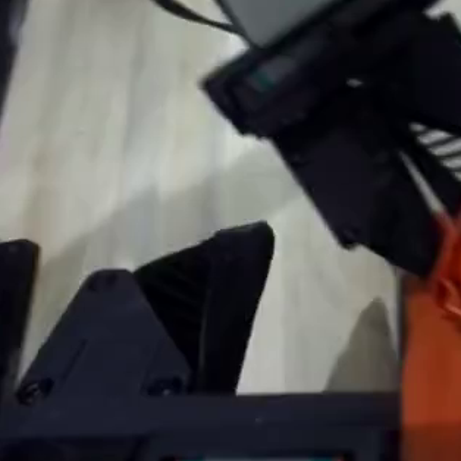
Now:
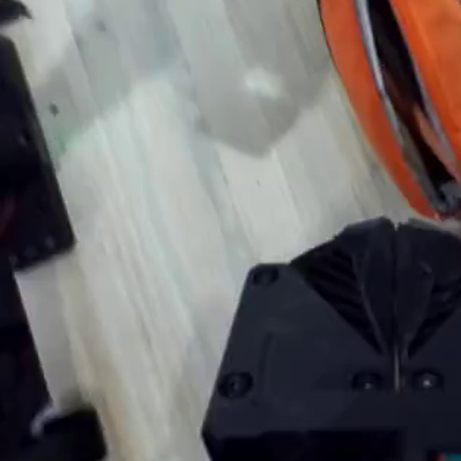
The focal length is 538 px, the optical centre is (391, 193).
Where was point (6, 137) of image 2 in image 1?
out of view
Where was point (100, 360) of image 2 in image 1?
out of view
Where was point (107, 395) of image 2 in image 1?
out of view
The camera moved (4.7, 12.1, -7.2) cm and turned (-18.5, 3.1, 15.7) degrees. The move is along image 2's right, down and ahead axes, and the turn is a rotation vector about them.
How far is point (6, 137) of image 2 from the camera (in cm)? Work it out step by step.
Match in image 1: out of view, so can't triangulate
Depth by eye ≈ 43.4 cm
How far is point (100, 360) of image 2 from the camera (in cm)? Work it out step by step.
Match in image 1: out of view, so can't triangulate
Depth by eye ≈ 44.1 cm
